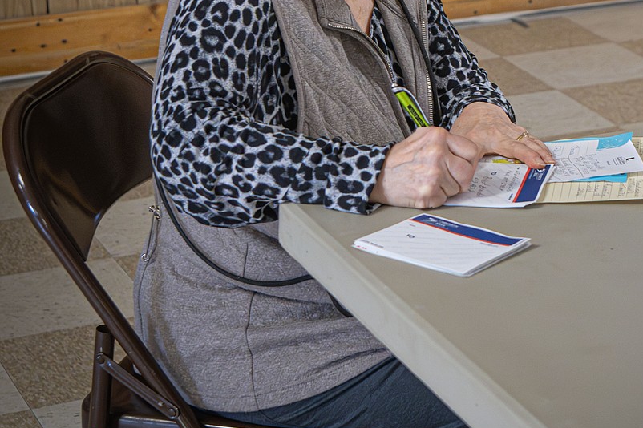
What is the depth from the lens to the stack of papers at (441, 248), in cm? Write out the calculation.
Edges: (353, 244), (529, 241)
Actual size parallel to the image plane: about 20.6 cm
Size in pixels = sqrt((529 - 353)^2 + (244 - 241)^2) = 176 px
Focal length: about 2430 px
Distance from the camera = focal length * actual size / size in pixels = 2430 * 20.6 / 176 = 284.4 cm
